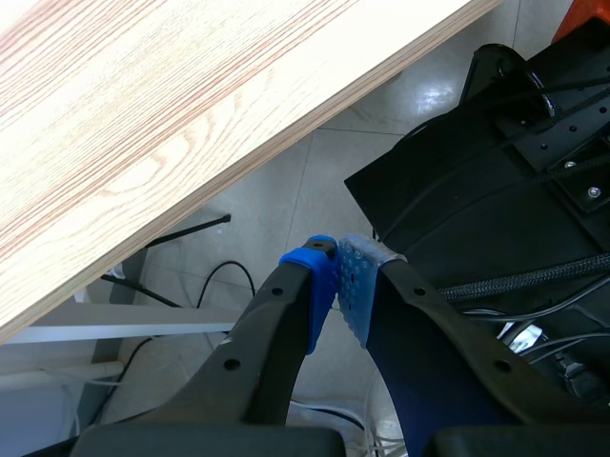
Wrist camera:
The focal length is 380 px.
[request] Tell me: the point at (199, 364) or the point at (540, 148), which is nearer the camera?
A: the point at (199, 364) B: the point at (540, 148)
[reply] B
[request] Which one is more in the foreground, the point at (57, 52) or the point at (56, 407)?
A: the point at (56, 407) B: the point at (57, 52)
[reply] B
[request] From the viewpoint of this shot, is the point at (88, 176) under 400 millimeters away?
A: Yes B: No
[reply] A
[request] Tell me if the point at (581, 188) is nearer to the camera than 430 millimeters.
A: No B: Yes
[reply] B
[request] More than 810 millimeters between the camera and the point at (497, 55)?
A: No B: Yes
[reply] A
